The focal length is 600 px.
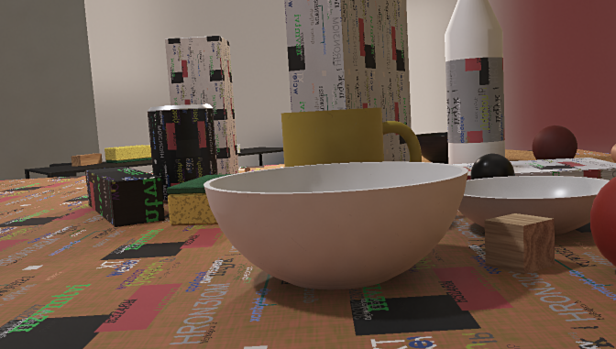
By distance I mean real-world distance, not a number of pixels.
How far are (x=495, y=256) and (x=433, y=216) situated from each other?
7.0 centimetres

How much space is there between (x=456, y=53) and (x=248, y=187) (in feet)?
1.610

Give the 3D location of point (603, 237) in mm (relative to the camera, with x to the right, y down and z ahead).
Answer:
(150, 32, 298)

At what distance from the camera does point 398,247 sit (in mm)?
289

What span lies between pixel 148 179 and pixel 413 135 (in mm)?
248

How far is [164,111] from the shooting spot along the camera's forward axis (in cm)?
66.9

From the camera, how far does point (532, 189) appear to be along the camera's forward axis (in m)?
0.484

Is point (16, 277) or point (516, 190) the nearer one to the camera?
point (16, 277)

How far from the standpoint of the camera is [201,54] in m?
0.799

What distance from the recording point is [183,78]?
804mm

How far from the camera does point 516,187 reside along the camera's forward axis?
48.8cm

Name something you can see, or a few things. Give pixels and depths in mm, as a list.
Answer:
- block [520, 243]: 322 mm
- bowl [533, 187]: 484 mm
- ball [555, 144]: 764 mm

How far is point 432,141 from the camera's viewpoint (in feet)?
2.900

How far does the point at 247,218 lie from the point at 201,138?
1.334ft

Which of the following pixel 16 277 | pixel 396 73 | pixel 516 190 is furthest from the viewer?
pixel 396 73

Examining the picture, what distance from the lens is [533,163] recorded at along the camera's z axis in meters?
0.725

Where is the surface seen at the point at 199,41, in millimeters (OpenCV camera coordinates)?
(-143, -175, 798)
